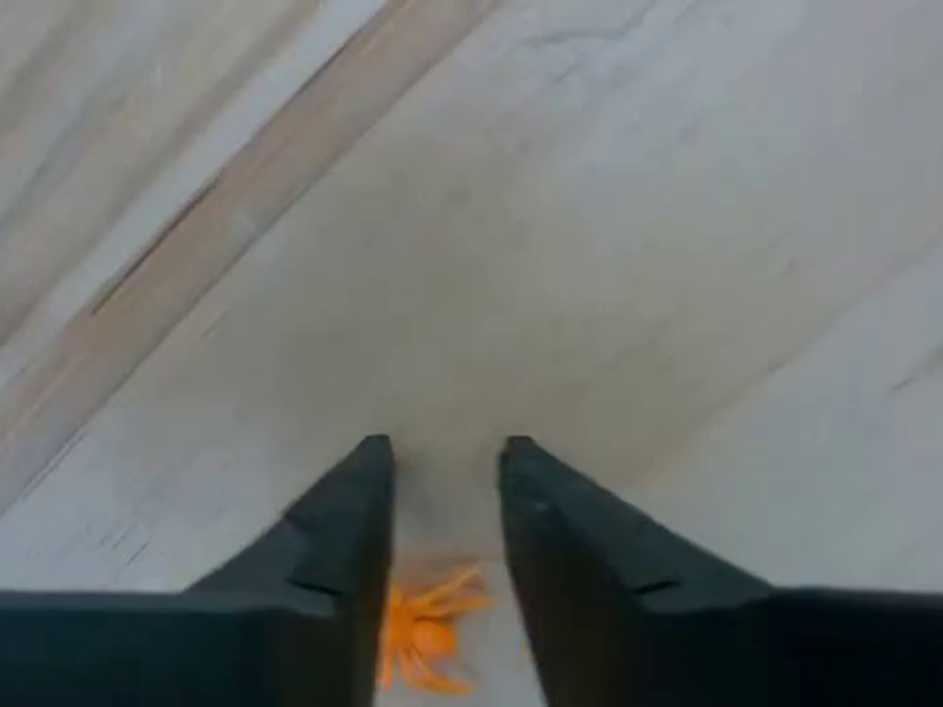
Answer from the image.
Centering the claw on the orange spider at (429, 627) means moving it zero centimetres left and three centimetres down.
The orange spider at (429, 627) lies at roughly twelve centimetres from the camera.
